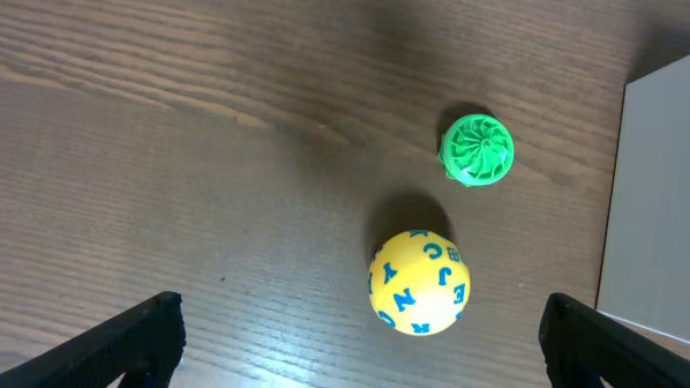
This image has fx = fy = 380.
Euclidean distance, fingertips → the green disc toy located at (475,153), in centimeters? 19.7 centimeters
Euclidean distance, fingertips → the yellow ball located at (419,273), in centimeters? 13.1 centimeters
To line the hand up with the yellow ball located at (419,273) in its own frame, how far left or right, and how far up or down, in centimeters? right 3.7 centimeters, then down 7.3 centimeters
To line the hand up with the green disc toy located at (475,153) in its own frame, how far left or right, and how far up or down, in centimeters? right 8.4 centimeters, then down 2.7 centimeters
